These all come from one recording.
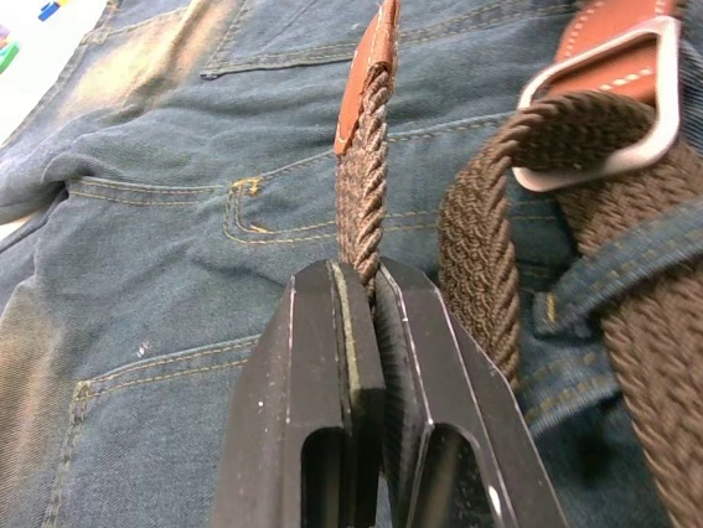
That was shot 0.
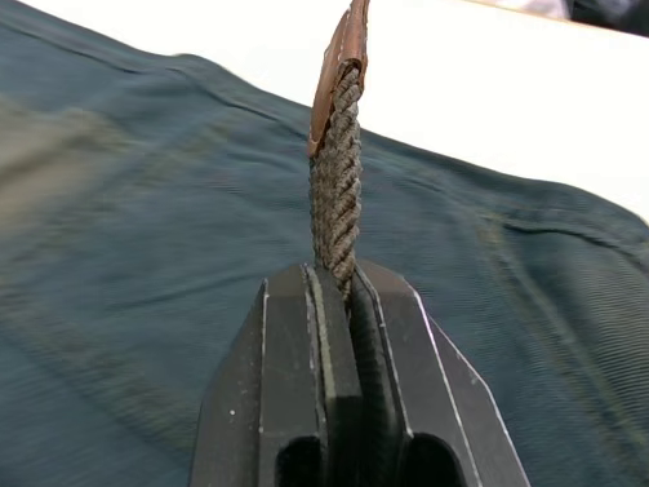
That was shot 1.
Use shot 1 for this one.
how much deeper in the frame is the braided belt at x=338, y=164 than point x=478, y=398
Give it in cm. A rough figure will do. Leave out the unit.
3
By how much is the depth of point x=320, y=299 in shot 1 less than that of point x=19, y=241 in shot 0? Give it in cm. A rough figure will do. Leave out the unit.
23
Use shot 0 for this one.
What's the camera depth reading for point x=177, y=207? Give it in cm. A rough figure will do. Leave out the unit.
24
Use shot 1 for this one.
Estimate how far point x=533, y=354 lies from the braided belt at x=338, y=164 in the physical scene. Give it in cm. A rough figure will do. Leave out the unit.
11
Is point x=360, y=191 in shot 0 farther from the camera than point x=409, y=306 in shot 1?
yes
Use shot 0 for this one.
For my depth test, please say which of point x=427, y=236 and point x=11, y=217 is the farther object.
point x=11, y=217
